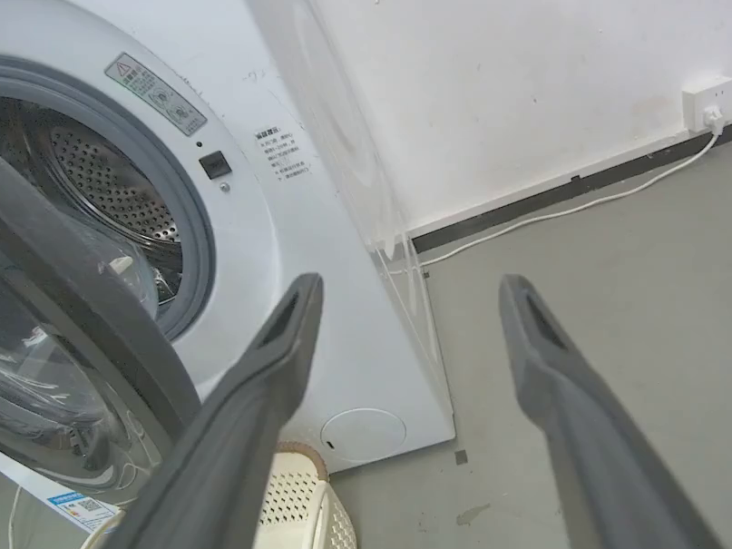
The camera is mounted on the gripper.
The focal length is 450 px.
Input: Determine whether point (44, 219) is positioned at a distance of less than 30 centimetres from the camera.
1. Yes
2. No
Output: 1
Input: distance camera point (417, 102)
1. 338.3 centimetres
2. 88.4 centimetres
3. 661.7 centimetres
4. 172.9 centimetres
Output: 2
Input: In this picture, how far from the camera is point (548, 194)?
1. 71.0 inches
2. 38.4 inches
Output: 2
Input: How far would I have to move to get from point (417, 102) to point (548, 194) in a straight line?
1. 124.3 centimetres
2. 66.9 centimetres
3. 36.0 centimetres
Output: 3
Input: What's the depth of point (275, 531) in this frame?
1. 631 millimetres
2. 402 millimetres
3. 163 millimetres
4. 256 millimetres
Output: 1
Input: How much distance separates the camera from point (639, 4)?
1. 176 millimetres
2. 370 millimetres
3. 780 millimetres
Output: 3
